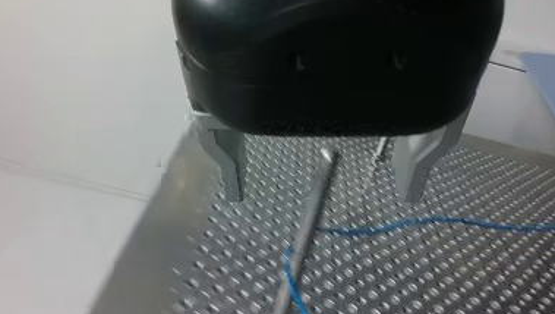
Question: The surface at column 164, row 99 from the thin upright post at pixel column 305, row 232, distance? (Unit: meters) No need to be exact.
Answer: 1.06 meters

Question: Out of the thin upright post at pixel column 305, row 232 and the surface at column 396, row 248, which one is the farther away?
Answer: the surface at column 396, row 248

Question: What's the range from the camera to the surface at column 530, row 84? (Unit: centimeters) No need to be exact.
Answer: 118 centimeters

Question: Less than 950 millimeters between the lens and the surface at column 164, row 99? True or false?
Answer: false

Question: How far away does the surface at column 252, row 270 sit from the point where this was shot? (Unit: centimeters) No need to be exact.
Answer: 38 centimeters

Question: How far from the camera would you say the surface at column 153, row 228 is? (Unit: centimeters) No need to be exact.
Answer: 39 centimeters

